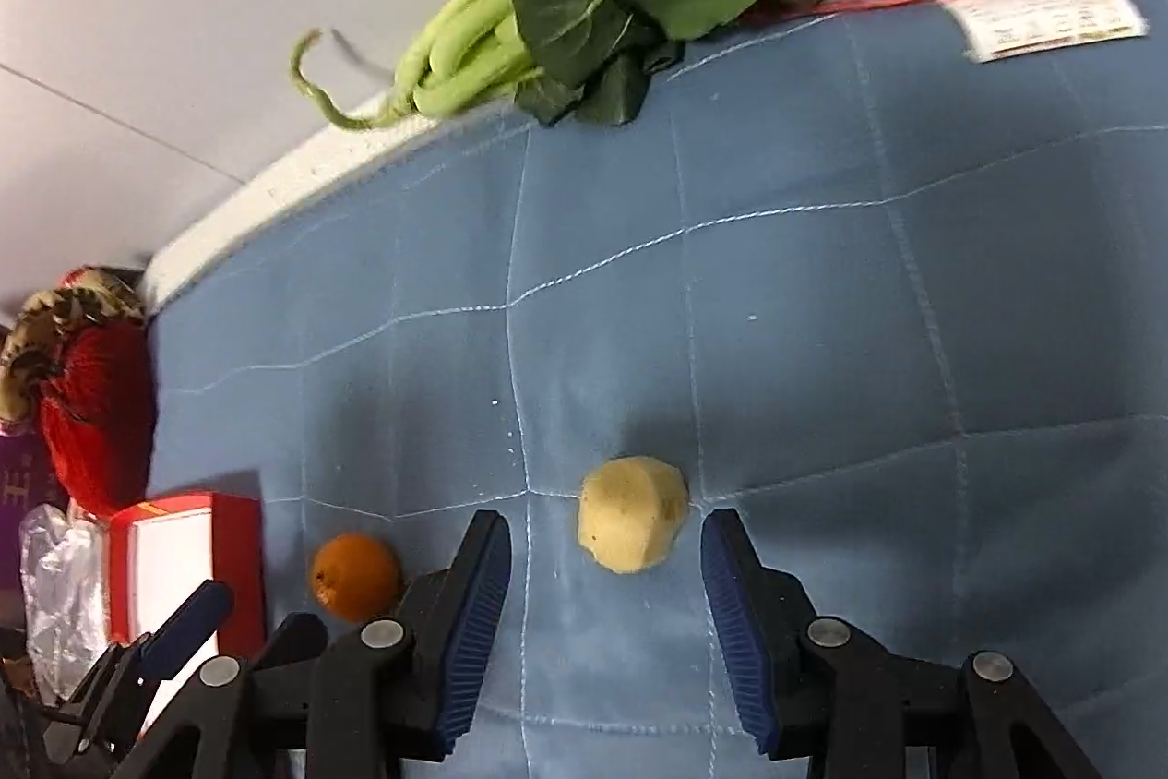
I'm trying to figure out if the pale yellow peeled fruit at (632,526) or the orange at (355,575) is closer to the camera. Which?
the pale yellow peeled fruit

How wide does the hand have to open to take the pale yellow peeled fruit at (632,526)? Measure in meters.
0.029 meters

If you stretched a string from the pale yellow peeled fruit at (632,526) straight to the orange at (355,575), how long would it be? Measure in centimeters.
11.1 centimeters

